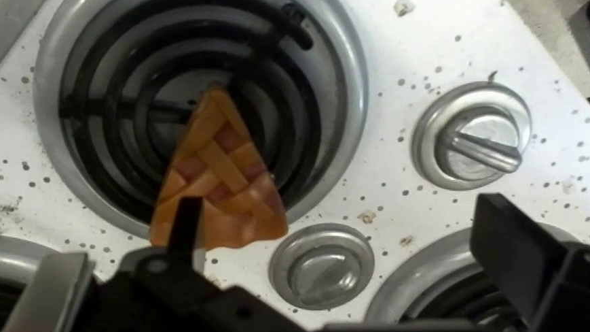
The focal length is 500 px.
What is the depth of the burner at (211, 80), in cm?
19.6
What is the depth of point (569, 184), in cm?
24.8
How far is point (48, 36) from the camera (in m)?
0.186
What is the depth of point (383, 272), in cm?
26.2
